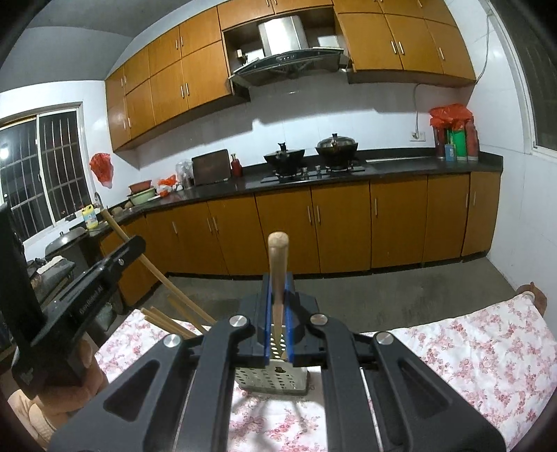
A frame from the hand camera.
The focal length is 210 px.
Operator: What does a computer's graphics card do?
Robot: It produces the images that are shown on the screen.
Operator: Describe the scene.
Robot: A kitchen with brown upper and lower cabinets, a dark countertop and pots on a stove under a hood. In front, a black gripper reaches over a pale floral-patterned surface, near a holder with wooden-handled utensils. Another black device and a hand are visible at the left.
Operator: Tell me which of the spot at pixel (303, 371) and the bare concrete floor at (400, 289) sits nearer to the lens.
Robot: The spot at pixel (303, 371) is the nearer one.
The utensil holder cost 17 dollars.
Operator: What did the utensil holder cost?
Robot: 17 dollars.
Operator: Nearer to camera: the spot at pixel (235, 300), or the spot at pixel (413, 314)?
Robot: The closer one is the spot at pixel (413, 314).
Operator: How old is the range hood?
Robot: Can't tell from the photo.
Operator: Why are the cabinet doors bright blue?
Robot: The cabinet doors are actually brown, not blue.
